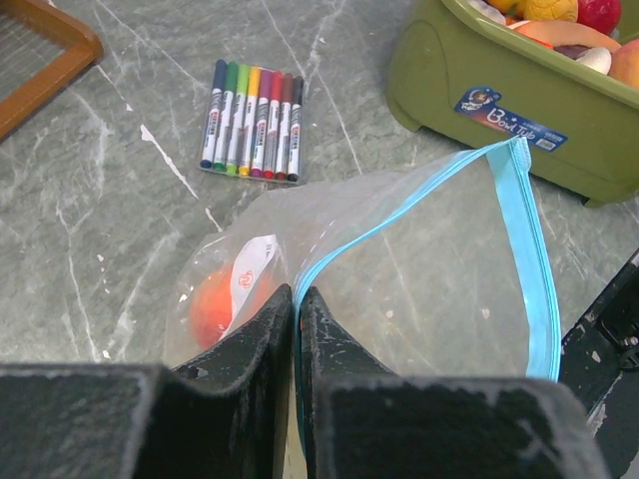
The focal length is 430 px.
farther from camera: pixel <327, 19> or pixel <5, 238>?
pixel <327, 19>
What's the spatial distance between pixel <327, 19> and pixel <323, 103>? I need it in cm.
14.9 cm
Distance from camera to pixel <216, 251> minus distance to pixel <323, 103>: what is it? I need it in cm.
-12.7 cm
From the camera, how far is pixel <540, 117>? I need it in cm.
43.3 cm
